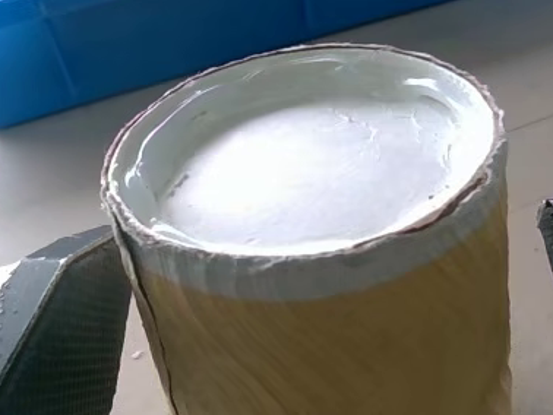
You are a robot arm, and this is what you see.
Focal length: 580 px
**In this picture, how far from the camera is pixel (384,328)? Use cm. No need to be exact. Answer in a sentence.**
The picture puts pixel (384,328) at a depth of 7 centimeters.

**Is pixel (16,373) more in the foreground than pixel (448,142)?**
yes

**Pixel (315,69) vs pixel (391,179): is the first one nearer the camera?**
no

**For pixel (448,387) and pixel (334,6), whose distance to the camera is larger? Answer in a sentence.**
When pixel (448,387) and pixel (334,6) are compared by camera distance, the farther is pixel (334,6).

**Measure how far pixel (448,142) and pixel (384,328) are from each other. Use cm. No need to be exact. Answer in a sentence.**
Going straight from pixel (448,142) to pixel (384,328) covers 3 centimeters.

**Distance, pixel (334,6) to pixel (16,373)? Use cm. No need to be exact. Answer in a sentence.**
In the real scene, pixel (334,6) and pixel (16,373) are separated by 28 centimeters, point to point.

**Can you estimate how far pixel (391,179) is from pixel (315,69)? Use cm. No need to be exact. Answer in a sentence.**
In the real scene, pixel (315,69) and pixel (391,179) are separated by 3 centimeters, point to point.

